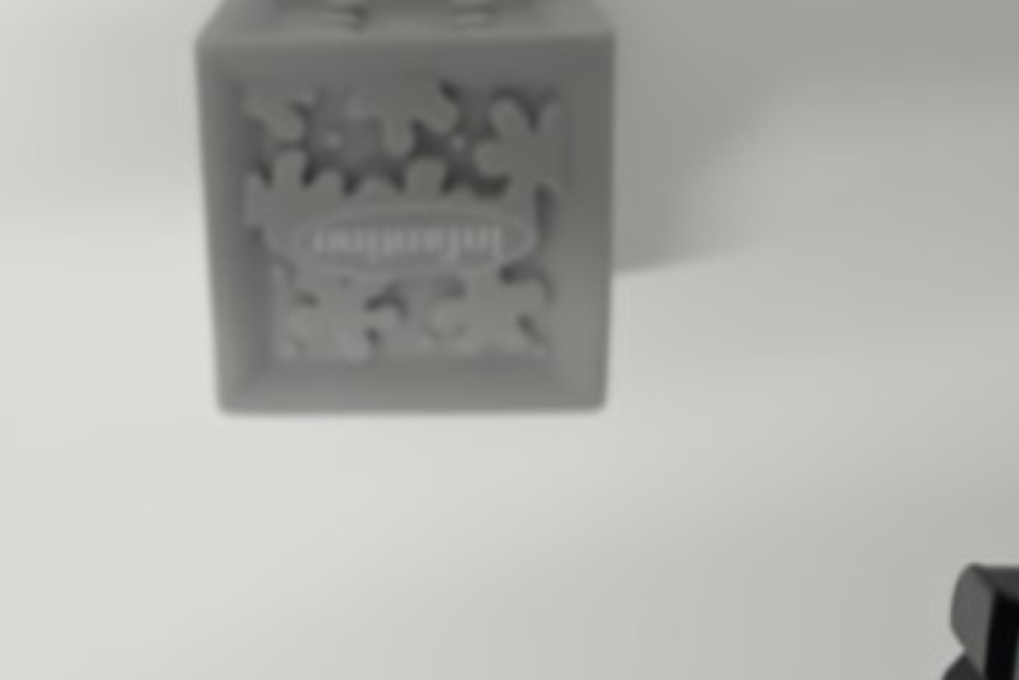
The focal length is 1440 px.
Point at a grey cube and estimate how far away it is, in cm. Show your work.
Position in the image: (411, 140)
Endpoints: (206, 193), (610, 193)
Size in the image = 610 − 206 = 404 px
Physical size ≈ 5.4 cm
Distance = focal length × physical size ÷ size in the image = 1440 × 5.4 ÷ 404 = 19.2 cm
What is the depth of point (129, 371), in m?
0.26
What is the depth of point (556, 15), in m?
0.23
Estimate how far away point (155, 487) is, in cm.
26.5
